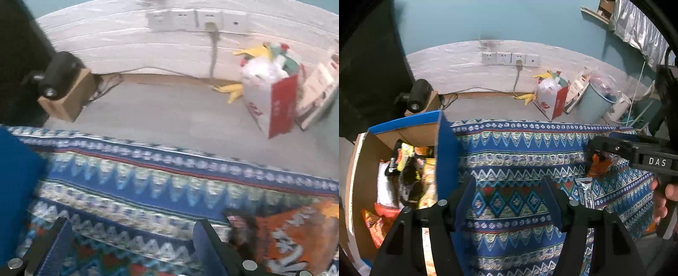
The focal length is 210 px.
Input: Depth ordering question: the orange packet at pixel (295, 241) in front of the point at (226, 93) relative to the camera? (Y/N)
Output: Y.
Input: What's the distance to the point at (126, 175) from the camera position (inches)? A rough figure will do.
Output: Around 10 inches.
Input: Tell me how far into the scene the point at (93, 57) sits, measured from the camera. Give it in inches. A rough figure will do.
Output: I'd say 35 inches.
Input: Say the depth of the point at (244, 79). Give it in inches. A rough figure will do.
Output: Estimated at 22 inches.
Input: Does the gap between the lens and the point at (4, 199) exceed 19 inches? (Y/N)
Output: N.
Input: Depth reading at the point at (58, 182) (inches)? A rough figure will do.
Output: Maybe 10 inches.
